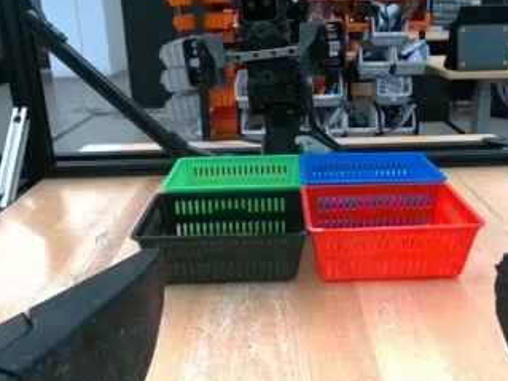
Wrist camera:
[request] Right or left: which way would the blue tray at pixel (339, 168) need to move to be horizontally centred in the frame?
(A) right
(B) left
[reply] B
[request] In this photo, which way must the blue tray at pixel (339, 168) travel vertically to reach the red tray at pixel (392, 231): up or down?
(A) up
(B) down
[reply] B
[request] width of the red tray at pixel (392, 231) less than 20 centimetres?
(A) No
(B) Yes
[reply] B
